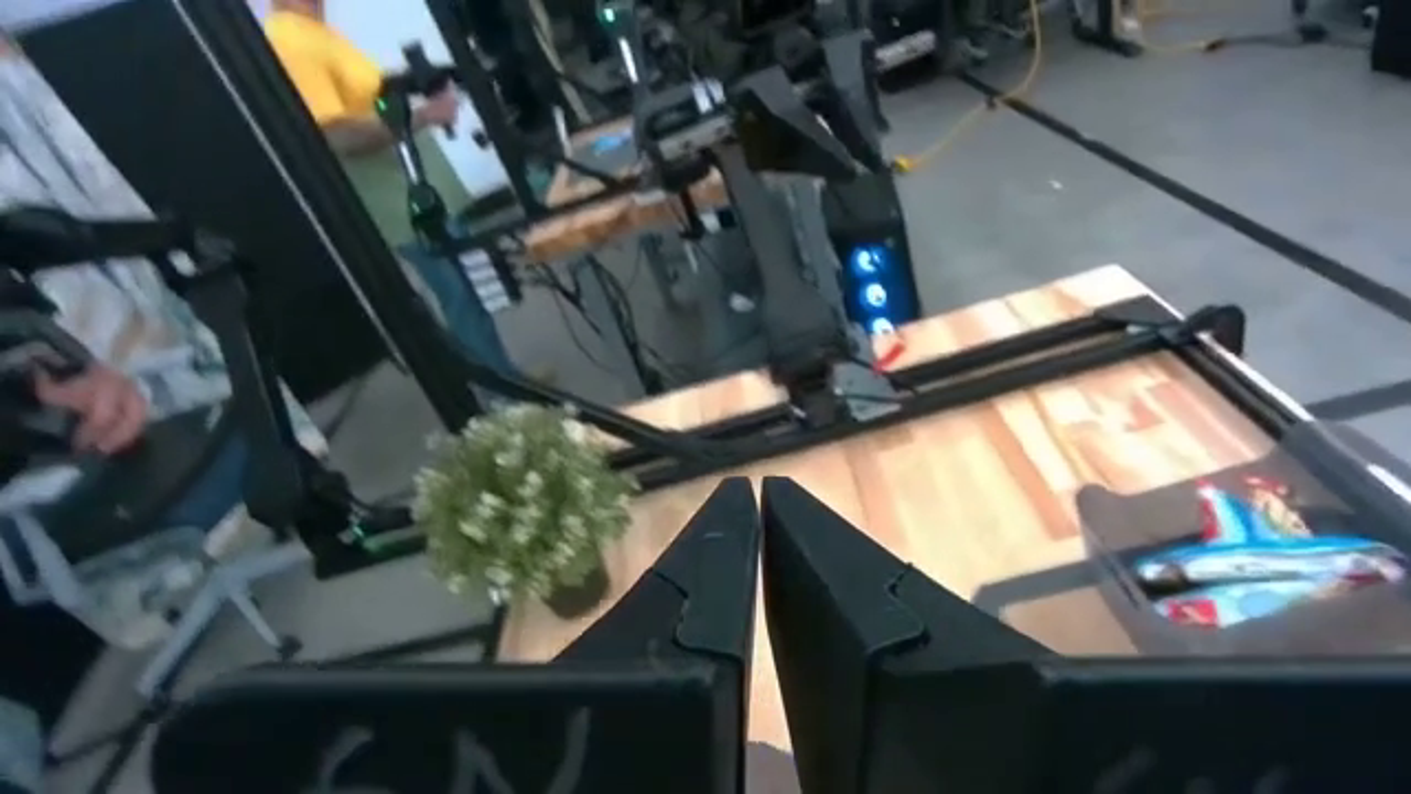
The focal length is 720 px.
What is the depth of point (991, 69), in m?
4.414
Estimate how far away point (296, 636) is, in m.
2.071
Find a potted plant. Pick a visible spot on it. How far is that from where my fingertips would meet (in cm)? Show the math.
Where the fingertips would meet: at (769, 512), depth ≈ 10.9 cm
Potted plant: at (519, 506), depth ≈ 57.2 cm
Ahead = object depth - fingertip depth = 57.2 - 10.9 = 46.3 cm
Right of the fingertips ≈ -15.4 cm
Down from the fingertips ≈ 7.4 cm
Total distance = sqrt(ahead^2 + right^2 + down^2) = sqrt(46.3^2 + (-15.4)^2 + 7.4^2) = 49.4 cm
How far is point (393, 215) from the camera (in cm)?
185.8
